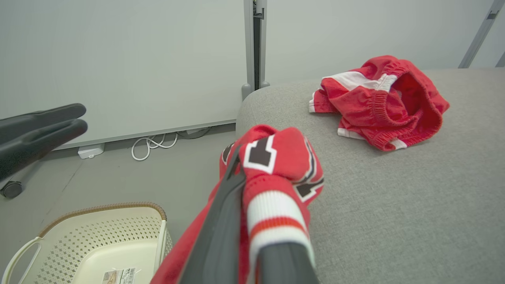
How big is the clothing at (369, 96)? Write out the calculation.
Actual span ≈ 17.6 cm
Edge pixels: (322, 80), (441, 121)
Span in the image = √((441 − 322)² + (121 − 80)²) = 126 px
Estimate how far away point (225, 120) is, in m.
0.870
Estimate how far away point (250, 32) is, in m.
0.670
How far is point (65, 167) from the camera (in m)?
0.781
